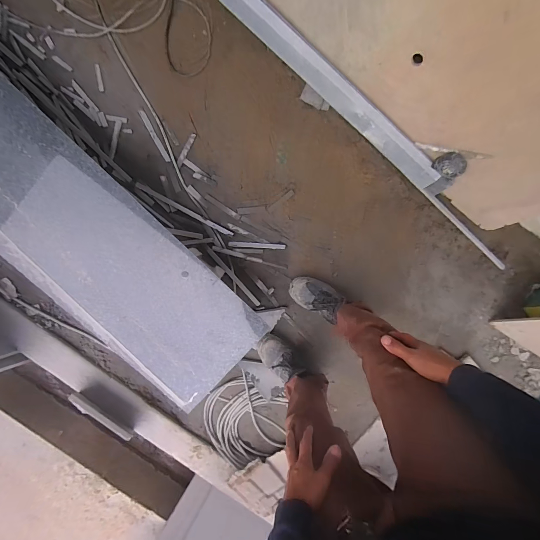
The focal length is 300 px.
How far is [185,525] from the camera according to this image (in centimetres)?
128.2

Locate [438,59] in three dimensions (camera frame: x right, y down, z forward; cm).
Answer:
(43.2, -54.0, 77.6)

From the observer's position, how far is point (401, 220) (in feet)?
3.549

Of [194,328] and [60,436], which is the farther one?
[60,436]

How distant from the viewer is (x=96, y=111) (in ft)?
3.333

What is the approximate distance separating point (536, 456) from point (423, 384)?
16.8 cm

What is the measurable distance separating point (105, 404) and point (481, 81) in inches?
60.45

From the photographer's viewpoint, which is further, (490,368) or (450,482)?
(490,368)

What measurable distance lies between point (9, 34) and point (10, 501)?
5.722ft

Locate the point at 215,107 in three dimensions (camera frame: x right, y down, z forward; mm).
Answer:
(-189, -567, 1051)

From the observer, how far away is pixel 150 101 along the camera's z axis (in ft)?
3.366

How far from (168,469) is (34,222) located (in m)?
1.218

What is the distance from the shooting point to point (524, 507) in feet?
1.189

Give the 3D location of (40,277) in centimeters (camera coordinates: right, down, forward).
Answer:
(-67.3, 2.3, 88.5)

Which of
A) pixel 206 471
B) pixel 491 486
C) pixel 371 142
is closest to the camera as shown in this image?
pixel 491 486

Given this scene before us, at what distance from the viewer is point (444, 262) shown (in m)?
1.127

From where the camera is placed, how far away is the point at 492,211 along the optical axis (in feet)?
3.399

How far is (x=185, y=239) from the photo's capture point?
1.067m

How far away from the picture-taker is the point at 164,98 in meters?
1.031

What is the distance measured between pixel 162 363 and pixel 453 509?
785 mm

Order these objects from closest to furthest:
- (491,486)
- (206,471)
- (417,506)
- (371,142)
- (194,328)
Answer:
1. (491,486)
2. (417,506)
3. (194,328)
4. (371,142)
5. (206,471)

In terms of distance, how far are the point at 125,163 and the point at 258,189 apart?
0.461m

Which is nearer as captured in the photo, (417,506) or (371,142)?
(417,506)
